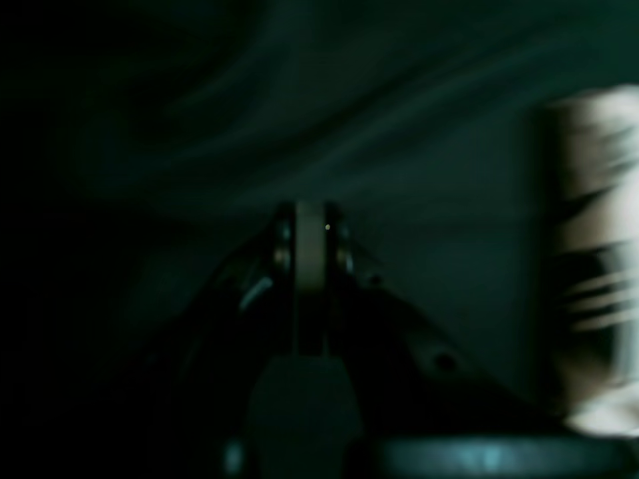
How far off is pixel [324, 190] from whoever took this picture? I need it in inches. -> 6.9
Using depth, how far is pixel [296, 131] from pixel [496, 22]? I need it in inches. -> 4.8
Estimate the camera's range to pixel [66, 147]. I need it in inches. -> 6.2
